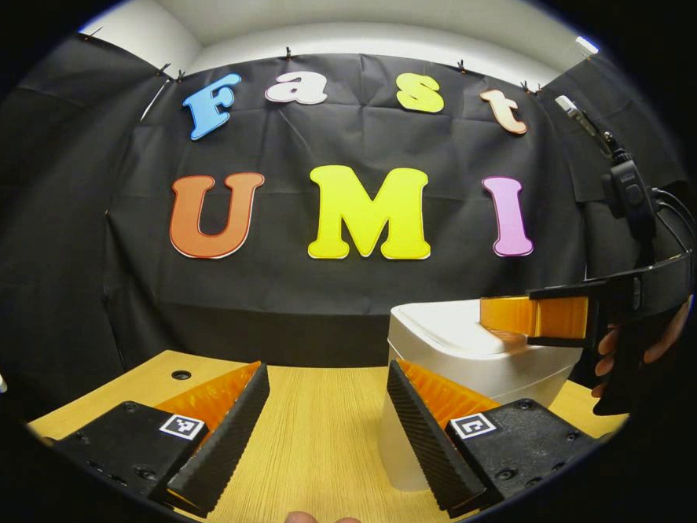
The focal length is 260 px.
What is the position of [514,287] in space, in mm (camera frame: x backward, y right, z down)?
(-679, 535, 93)

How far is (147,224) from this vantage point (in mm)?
549

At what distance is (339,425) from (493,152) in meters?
0.987

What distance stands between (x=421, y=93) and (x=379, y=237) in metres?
0.628

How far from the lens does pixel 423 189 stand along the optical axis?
2.226ft

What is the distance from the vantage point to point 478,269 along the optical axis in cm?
67.9

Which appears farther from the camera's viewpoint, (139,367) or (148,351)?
(148,351)

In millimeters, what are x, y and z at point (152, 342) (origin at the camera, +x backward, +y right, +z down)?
(-548, -587, 279)

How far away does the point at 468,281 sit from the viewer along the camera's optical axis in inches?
26.78

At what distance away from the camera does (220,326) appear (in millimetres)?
567

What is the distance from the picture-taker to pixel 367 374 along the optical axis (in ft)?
1.879

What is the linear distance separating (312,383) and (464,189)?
73.8 cm

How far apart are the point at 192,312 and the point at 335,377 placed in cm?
41.5

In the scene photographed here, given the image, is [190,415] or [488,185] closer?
[190,415]

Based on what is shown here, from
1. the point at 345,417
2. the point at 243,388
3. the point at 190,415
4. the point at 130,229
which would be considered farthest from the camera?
the point at 130,229

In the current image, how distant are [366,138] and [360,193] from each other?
0.205m

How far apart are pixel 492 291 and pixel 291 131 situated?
82.0cm

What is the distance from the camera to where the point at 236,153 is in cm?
63.2

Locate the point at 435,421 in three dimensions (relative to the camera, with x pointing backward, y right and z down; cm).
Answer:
(-7.9, 3.7, 7.5)

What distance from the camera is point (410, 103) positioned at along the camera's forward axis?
2.213 ft

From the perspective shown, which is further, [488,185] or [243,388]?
[488,185]

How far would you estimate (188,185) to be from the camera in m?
0.598

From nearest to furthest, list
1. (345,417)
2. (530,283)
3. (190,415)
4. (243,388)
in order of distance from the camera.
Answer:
(190,415)
(243,388)
(345,417)
(530,283)
